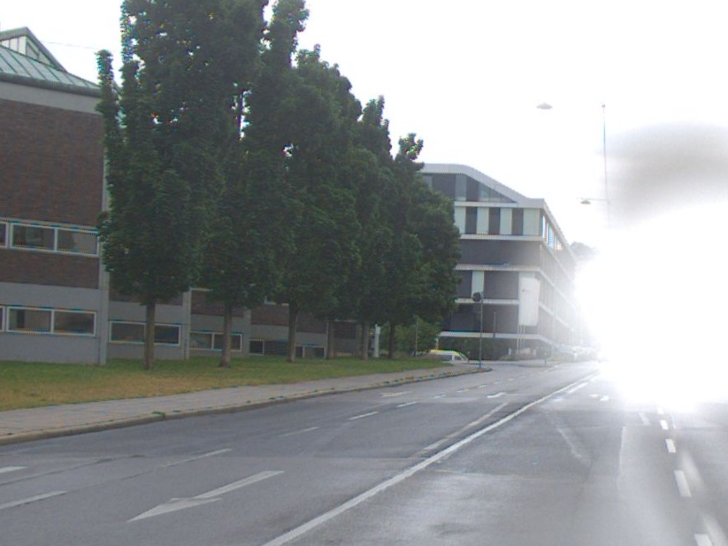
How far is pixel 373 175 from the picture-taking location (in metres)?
77.8

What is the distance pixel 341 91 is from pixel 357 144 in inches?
385

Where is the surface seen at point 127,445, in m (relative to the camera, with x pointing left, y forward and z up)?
(3.44, 21.55, -2.42)

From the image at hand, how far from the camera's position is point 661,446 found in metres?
21.1

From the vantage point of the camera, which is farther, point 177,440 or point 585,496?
point 177,440

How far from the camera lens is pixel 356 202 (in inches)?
3062

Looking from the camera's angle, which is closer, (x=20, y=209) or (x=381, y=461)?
(x=381, y=461)

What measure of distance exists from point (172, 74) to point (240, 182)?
41.0ft

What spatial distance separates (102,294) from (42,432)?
31.9m

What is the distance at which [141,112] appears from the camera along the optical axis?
157ft

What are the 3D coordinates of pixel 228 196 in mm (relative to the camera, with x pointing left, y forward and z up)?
(5228, 57577, 2831)

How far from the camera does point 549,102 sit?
41746 mm

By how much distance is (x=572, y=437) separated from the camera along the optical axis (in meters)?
23.1

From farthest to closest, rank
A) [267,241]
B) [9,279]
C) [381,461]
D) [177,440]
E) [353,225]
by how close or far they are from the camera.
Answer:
[353,225]
[267,241]
[9,279]
[177,440]
[381,461]

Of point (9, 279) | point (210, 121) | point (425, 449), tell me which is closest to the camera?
point (425, 449)

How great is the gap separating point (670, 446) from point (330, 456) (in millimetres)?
5316

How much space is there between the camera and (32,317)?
5532 cm

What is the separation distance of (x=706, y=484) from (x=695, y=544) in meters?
4.90

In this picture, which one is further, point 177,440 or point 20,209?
point 20,209

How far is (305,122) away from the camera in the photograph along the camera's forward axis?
58416 mm

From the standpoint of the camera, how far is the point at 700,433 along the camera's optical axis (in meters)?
24.6

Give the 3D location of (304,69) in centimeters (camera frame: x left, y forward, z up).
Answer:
(233, 5915, 783)

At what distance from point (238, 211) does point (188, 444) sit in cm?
3619
